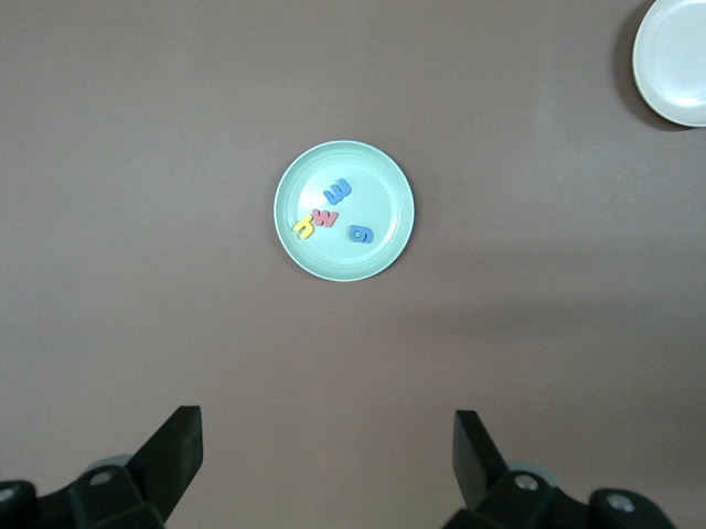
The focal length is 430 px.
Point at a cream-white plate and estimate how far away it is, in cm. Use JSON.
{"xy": [670, 41], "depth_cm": 59.5}
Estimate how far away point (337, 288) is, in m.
0.648
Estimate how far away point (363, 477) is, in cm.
68.7
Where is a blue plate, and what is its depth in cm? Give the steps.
Pixel: (344, 203)
Endpoints: (344, 141), (344, 281)
Apparent size = 281 - 141 = 140 px
Real size: about 19.9 cm
Depth = focal length * real size / apparent size = 430 * 19.9 / 140 = 61.1 cm
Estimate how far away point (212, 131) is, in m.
0.620
